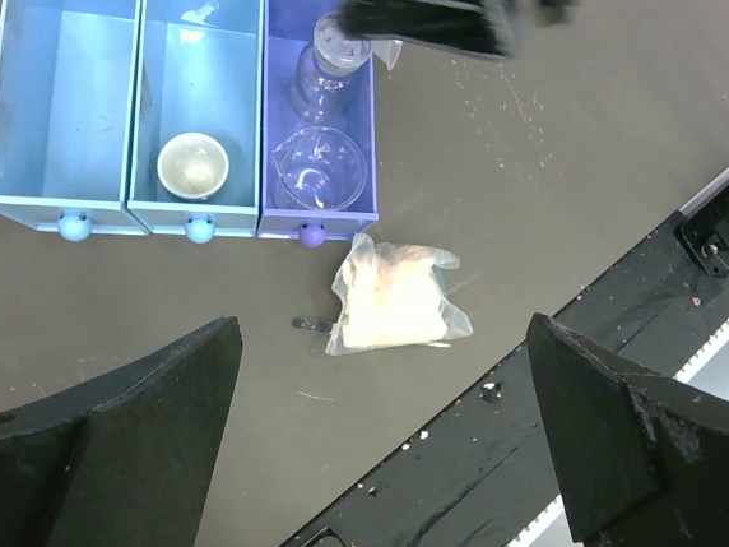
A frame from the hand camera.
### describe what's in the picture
A wrist-camera view shows dark gripper fingers over a grey-brown surface, with blue and purple drawers holding a white bowl and clear glassware, a clear bag with pale contents, and a black rail at lower right.

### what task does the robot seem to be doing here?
It looks like it's sorting or handling small lab-style items around a set of open drawers.

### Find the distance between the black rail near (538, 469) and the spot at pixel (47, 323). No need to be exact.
The estimated distance from the spot at pixel (47, 323) to the black rail near (538, 469) is 386 millimeters.

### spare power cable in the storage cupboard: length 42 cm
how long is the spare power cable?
The spare power cable is 42 cm long.

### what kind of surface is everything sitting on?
It's a plain grey-brown work surface with some scuffs and small bits of debris.

